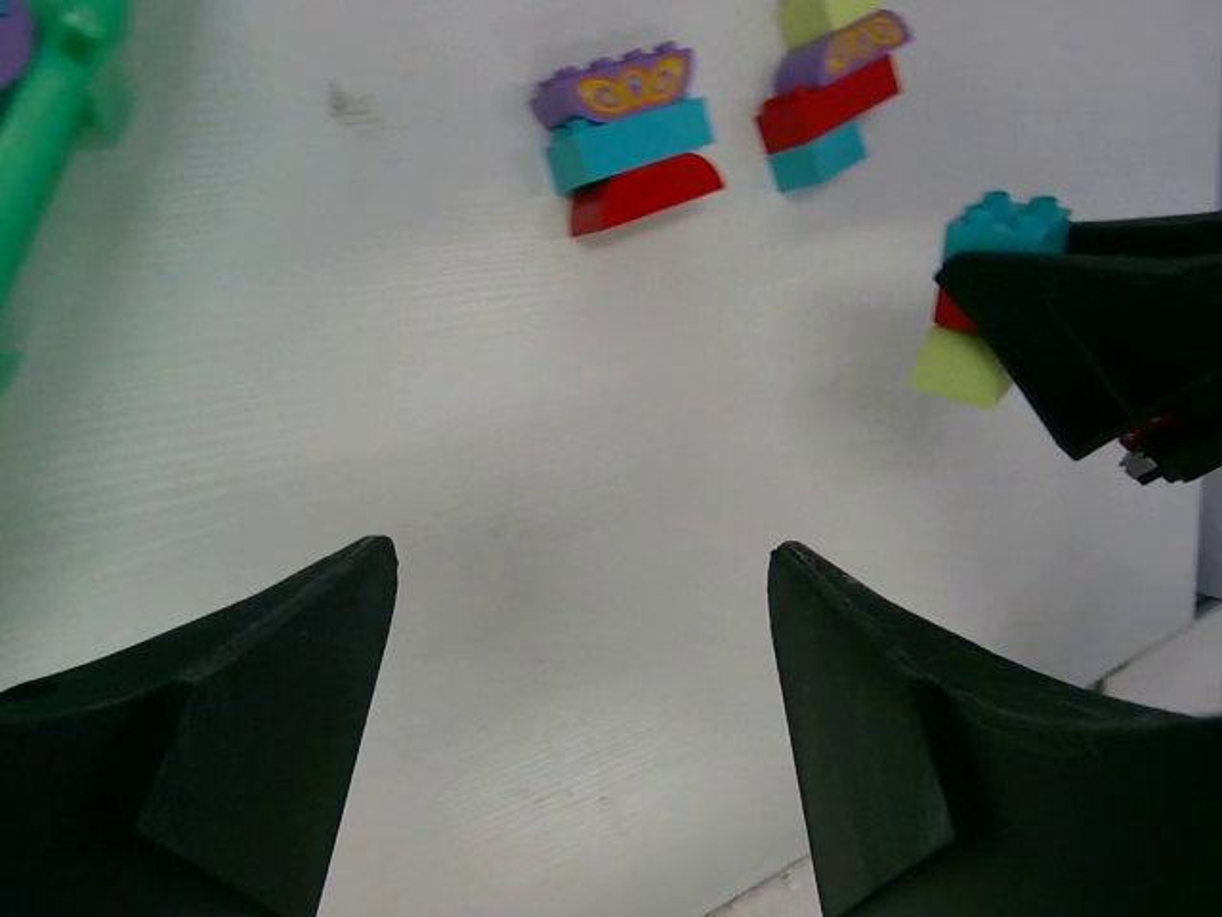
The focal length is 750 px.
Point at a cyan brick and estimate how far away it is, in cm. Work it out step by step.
Pixel: (587, 153)
Edges: (549, 164), (705, 111)
Size in pixels = √((705 - 549)² + (164 - 111)²) = 165 px
Actual size ≈ 6.8 cm
Depth = focal length × actual size / size in pixels = 750 × 6.8 / 165 = 30.9 cm
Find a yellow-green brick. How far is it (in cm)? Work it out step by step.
Pixel: (957, 367)
Edges: (956, 400), (973, 337)
Size in pixels = √((973 - 956)² + (400 - 337)²) = 65 px
Actual size ≈ 2.3 cm
Depth = focal length × actual size / size in pixels = 750 × 2.3 / 65 = 26.5 cm
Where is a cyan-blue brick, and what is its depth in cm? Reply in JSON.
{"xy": [999, 224], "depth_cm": 25.4}
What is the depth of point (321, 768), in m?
0.113
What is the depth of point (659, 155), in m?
0.301
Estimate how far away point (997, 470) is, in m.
0.481
